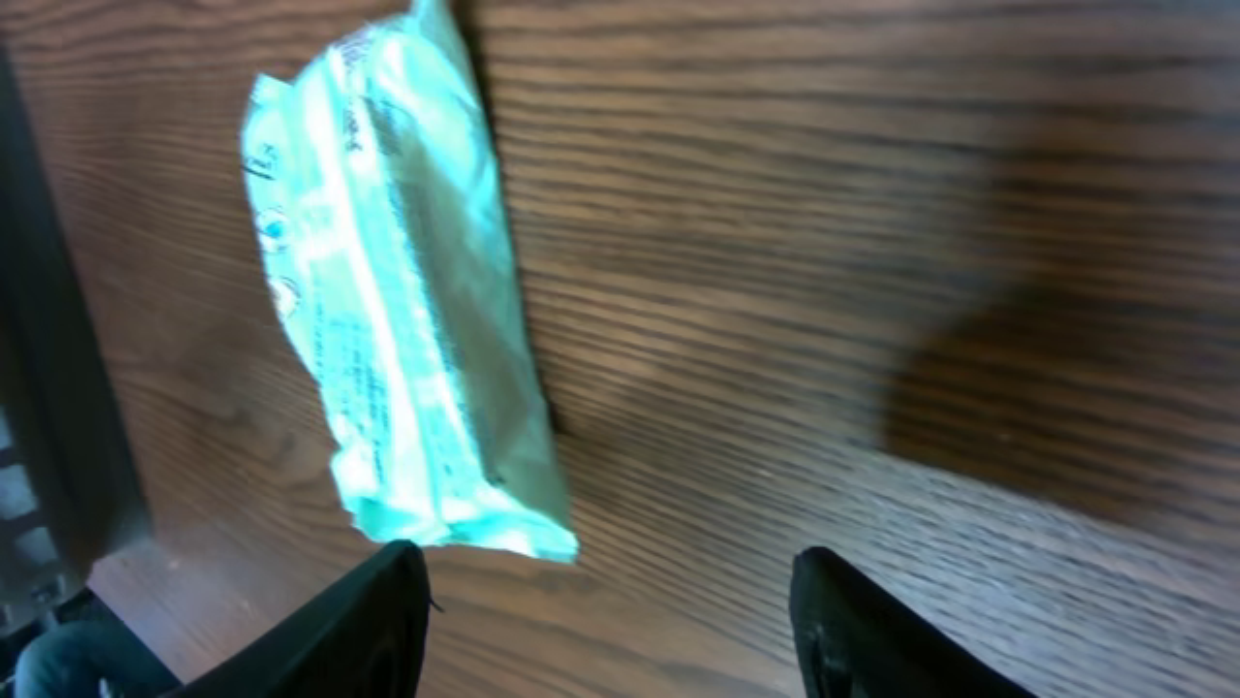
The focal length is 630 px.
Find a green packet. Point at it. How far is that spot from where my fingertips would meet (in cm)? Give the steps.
Where the fingertips would meet: at (612, 577), depth: about 9.5 cm
Green packet: at (369, 154), depth: about 12.9 cm
Forward = object depth - fingertip depth = 12.9 - 9.5 = 3.4 cm
Right of the fingertips: about -5.0 cm
Down from the fingertips: about -7.4 cm
Total distance = sqrt(forward^2 + right^2 + down^2) = sqrt(3.4^2 + (-5.0)^2 + (-7.4)^2) = 9.6 cm
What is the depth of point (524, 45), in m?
0.132
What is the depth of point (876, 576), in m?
0.120
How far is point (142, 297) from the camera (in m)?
0.285
